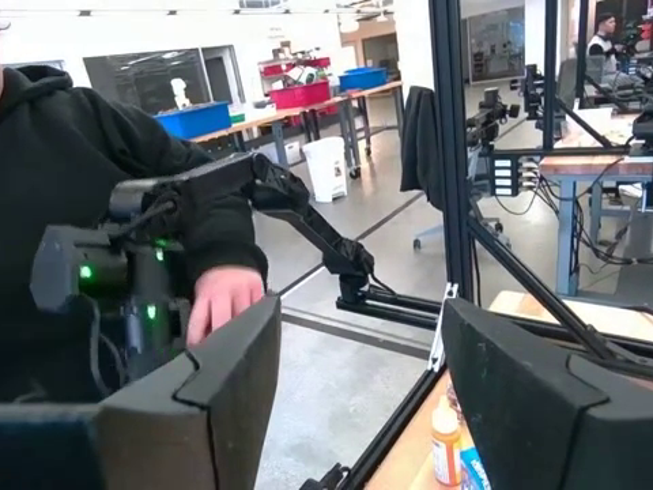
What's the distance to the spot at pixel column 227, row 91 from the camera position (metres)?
About 5.42 m

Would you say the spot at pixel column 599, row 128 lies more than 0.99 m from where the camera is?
Yes

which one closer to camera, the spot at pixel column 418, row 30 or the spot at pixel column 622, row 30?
The spot at pixel column 622, row 30

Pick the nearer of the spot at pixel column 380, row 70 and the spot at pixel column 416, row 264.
The spot at pixel column 416, row 264

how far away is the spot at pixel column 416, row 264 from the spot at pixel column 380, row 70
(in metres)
About 3.09 m

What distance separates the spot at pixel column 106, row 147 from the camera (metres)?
About 0.62 m

